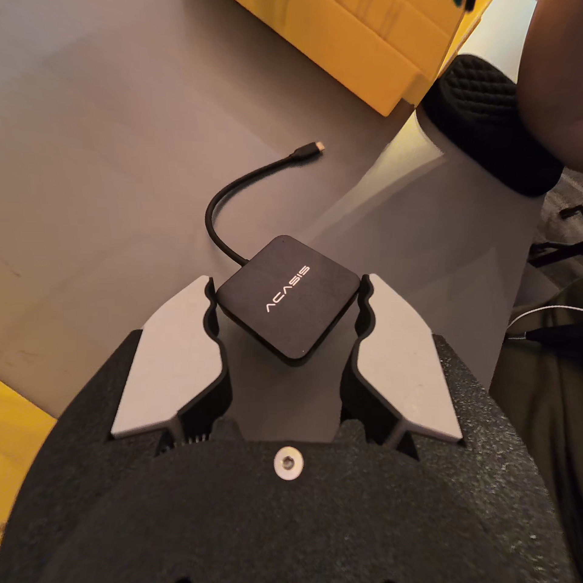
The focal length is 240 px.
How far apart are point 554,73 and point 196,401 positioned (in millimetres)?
382

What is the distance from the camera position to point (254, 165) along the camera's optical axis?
0.207m

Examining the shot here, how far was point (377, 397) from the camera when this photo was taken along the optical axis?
0.066 metres

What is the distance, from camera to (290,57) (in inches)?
9.67

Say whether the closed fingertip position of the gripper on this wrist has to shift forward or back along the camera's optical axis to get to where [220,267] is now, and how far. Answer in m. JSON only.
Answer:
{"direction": "forward", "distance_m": 0.036}

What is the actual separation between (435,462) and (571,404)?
0.277 metres

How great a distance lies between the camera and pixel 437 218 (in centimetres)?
24.0

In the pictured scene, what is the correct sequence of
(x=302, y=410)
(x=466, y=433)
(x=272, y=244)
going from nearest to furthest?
(x=466, y=433) < (x=272, y=244) < (x=302, y=410)

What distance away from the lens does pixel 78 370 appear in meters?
0.146

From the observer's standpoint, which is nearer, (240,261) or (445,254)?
(240,261)

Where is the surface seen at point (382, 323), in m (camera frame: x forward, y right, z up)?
(0.092, 0.034, -0.012)

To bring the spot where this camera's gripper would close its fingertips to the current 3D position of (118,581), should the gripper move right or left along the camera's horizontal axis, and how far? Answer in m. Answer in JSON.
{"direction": "left", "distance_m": 0.024}

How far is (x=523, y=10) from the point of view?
1.259 feet

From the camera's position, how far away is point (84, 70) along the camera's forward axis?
192 mm

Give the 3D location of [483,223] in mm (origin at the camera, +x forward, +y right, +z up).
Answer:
(252, 197, 70)

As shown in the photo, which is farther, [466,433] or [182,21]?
[182,21]

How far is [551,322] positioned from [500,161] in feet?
0.614

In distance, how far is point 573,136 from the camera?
0.805 feet

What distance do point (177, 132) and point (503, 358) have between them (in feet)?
1.277

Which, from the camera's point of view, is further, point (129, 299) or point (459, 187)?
point (459, 187)

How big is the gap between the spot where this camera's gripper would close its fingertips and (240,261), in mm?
47

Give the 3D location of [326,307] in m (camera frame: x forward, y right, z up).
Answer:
(0.123, 0.018, -0.008)

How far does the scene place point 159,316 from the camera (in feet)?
0.307

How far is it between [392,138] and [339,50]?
9.2 cm

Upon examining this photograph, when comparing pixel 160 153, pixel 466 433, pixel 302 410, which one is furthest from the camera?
pixel 160 153

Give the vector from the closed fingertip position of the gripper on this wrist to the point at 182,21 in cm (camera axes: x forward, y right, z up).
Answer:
(8.2, -9.9, 24.1)

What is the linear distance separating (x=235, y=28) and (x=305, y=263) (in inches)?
10.51
